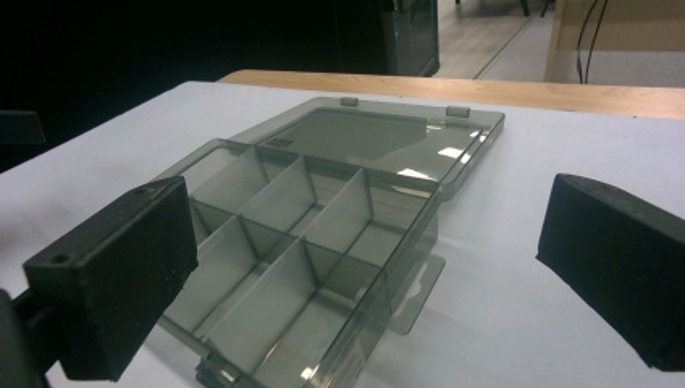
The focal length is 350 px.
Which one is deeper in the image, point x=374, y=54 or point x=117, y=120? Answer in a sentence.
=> Point x=374, y=54 is more distant.
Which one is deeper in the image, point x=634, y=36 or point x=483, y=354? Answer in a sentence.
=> Point x=634, y=36 is more distant.
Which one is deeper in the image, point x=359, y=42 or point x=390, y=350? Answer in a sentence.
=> Point x=359, y=42 is more distant.
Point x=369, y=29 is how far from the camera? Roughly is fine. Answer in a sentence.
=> Point x=369, y=29 sits about 1375 mm away.
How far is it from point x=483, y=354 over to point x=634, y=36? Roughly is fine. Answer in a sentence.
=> They're about 1419 mm apart.
